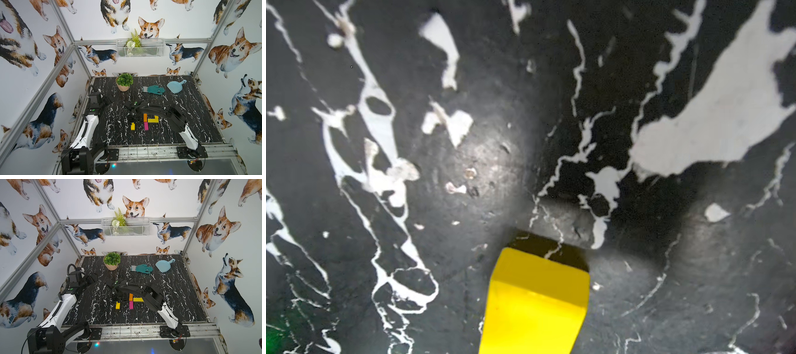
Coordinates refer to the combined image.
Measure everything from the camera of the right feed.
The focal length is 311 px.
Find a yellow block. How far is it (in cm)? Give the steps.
Location: (532, 330)
Edge pixels: (484, 318), (572, 345)
Size in the image = sqrt((572 - 484)**2 + (345 - 318)**2) = 92 px
Actual size ~ 2.9 cm
Distance from the camera = focal length * actual size / size in the image = 311 * 2.9 / 92 = 9.8 cm
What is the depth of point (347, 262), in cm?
11.8
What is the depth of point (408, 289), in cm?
12.1
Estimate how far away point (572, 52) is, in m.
0.072
